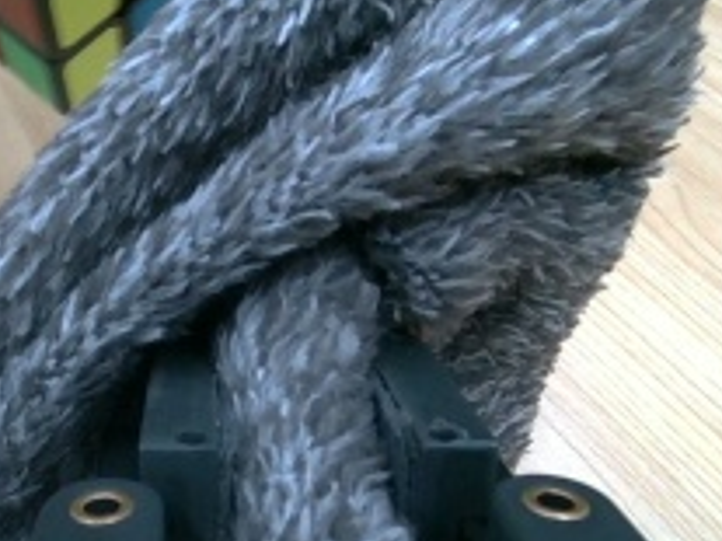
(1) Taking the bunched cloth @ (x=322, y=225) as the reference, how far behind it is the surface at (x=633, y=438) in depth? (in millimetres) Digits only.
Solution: 123
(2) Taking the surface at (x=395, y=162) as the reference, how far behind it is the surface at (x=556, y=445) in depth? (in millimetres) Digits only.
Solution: 121
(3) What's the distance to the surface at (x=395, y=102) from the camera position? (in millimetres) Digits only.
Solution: 82
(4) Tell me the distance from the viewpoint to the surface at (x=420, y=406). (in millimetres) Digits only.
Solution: 79
